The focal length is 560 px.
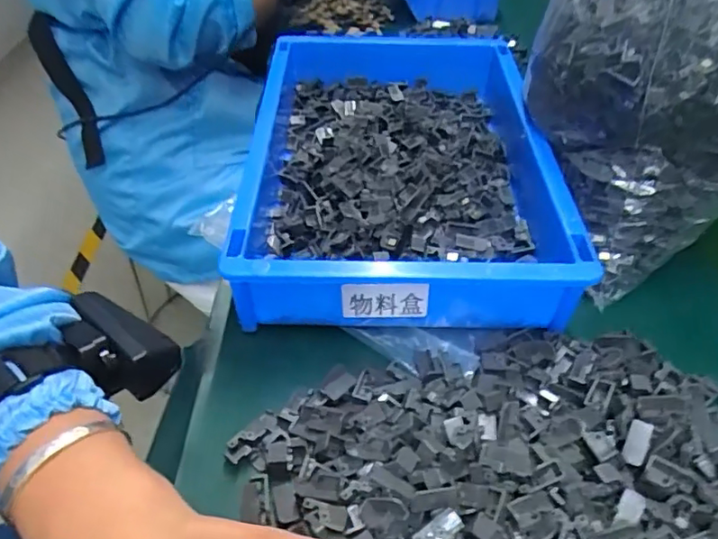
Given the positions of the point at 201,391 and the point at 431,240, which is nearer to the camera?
the point at 201,391

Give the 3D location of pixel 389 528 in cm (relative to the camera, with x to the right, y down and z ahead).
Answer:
(1.4, 11.8, 25.6)

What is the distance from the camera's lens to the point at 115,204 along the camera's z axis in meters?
0.78

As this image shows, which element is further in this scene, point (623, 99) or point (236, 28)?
point (236, 28)

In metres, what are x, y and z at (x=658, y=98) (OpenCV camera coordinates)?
(0.172, -0.098, 0.324)

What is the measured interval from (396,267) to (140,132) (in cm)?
54.3

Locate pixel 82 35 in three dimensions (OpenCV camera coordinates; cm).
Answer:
(-33.9, -28.7, 69.0)

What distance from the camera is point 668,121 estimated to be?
332mm

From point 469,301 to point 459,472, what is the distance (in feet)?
0.33

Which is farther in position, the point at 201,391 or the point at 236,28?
the point at 236,28

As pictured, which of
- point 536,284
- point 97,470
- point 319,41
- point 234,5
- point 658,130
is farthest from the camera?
point 234,5

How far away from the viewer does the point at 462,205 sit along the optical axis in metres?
0.40

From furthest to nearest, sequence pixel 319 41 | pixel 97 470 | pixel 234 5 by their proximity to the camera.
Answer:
pixel 234 5 → pixel 319 41 → pixel 97 470

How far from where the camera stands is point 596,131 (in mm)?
358

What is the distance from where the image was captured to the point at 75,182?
1.59m

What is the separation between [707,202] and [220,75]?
1.898 feet

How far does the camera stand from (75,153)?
2.599 ft

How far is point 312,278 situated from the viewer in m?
0.30

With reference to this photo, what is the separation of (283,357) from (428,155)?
0.641 ft

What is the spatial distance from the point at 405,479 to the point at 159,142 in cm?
59.8

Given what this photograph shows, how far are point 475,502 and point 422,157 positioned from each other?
0.853 ft

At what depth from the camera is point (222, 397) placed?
1.077 feet

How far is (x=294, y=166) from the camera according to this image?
0.44 metres
